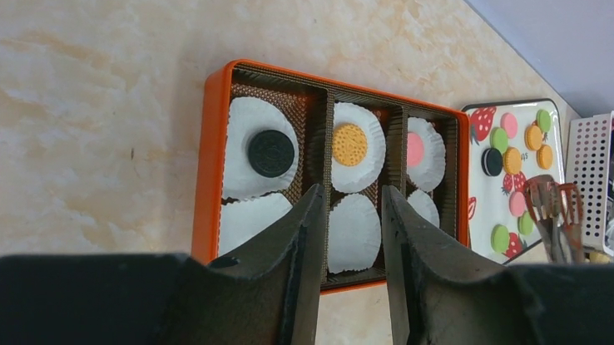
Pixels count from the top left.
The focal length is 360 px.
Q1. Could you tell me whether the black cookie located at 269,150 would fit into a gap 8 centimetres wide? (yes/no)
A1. yes

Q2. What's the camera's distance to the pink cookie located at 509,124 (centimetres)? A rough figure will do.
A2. about 63 centimetres

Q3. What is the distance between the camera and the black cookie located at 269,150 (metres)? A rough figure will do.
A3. about 0.35 metres

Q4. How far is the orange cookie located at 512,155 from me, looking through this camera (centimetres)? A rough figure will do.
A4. about 63 centimetres

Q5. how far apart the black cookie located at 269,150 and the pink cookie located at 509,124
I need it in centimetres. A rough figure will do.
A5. about 46 centimetres

